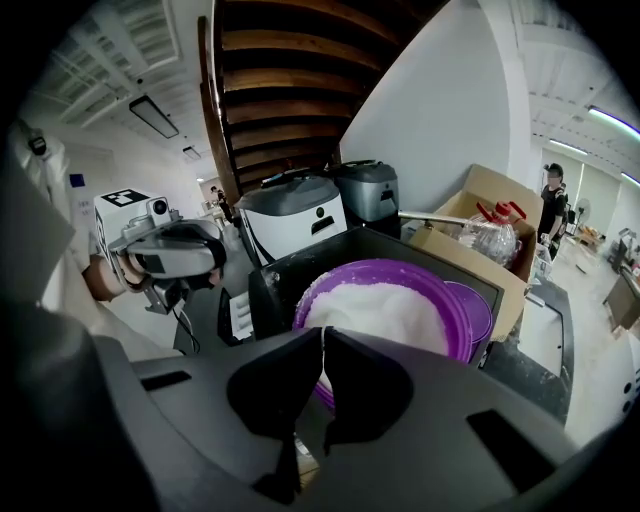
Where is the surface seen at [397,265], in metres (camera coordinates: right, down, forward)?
(0.093, 0.014, 0.182)

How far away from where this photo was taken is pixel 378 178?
1.010 m

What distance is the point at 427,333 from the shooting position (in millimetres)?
138

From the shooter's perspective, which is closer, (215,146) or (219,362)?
(219,362)

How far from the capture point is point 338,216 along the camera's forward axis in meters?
0.845

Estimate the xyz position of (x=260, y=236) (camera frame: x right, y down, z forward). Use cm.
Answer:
(-33.3, -9.6, 75.9)

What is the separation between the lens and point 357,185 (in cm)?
102.8

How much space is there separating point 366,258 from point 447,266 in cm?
24.8

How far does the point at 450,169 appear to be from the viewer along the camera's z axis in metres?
0.868

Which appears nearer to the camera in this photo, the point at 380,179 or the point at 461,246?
the point at 461,246

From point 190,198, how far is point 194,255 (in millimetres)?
5304

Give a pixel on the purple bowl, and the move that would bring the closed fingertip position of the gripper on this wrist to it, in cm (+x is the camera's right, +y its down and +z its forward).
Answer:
(380, 265), offset (8.0, -3.9, 8.3)

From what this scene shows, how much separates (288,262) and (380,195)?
908 mm

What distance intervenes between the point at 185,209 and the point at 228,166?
3.767 metres

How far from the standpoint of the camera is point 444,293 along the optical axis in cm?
13.8

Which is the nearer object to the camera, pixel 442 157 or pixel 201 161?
pixel 442 157

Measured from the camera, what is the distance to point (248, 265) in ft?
7.601

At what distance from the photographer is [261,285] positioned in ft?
1.443
